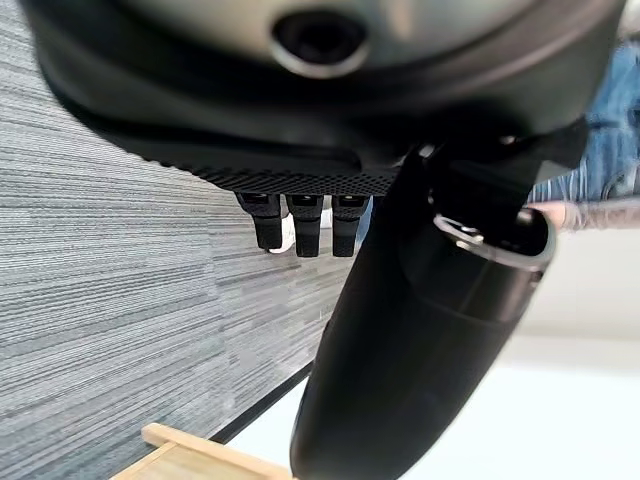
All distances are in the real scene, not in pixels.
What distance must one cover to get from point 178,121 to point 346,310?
49 mm

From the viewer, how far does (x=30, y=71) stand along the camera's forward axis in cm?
47.5

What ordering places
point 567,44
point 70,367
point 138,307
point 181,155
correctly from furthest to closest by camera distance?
point 138,307, point 70,367, point 181,155, point 567,44

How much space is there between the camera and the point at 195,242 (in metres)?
0.710

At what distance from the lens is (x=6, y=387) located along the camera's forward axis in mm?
436

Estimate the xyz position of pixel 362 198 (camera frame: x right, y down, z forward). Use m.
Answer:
(0.014, -0.026, 0.150)

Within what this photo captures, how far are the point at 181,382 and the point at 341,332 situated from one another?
0.746 metres

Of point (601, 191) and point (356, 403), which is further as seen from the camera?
point (601, 191)

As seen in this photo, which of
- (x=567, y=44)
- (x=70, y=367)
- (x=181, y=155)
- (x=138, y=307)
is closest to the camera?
(x=567, y=44)

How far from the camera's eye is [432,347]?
0.184 ft

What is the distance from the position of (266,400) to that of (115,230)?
57.6 centimetres

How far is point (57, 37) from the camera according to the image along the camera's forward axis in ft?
0.163

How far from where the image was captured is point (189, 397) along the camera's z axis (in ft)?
2.238

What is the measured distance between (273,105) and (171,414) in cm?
77.7

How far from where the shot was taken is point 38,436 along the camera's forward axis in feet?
1.519

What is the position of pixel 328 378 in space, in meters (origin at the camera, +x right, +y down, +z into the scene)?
(-0.001, 0.026, 0.062)

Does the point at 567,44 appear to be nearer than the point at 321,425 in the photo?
Yes

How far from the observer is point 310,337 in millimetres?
1050

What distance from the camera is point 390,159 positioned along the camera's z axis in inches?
2.46

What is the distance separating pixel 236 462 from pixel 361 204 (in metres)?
0.522

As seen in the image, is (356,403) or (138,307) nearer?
(356,403)

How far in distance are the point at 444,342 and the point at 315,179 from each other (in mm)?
63

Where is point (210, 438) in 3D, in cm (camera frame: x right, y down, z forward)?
(-29.1, 43.9, 71.4)
